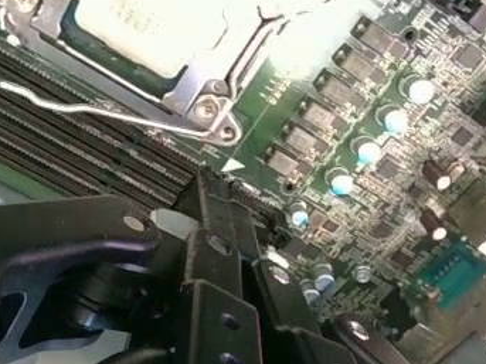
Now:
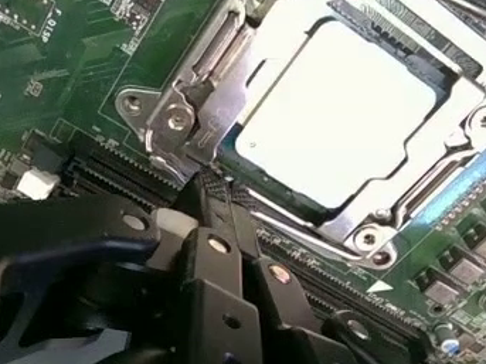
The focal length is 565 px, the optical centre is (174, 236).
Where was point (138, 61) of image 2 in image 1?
out of view
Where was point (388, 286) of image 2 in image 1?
[240, 164]
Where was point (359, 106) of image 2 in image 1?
out of view
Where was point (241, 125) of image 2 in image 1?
out of view
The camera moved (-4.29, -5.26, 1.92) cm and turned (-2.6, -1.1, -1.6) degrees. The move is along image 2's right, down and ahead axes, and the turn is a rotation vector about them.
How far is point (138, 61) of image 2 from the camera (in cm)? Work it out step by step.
In image 1: out of view, so can't triangulate
Depth ≈ 15.2 cm
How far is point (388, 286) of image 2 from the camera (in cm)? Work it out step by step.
In image 1: (240, 164)
Lens distortion: small
Without the rotation = (240, 164) rotated by (2.6, 1.1, 1.6) degrees = (254, 140)
Disparity in y = 140 - 286 = -146 px
Pixels from centre = 140 - 236 = -96 px
Depth = (focal length × move down - pixels from centre × move ahead) / disparity = (565 × (-5.26) - (-96) × 1.92) / (-146) = (-2971.9 - (-184.32)) / (-146) = -2787.58 / (-146) = 19.1 cm
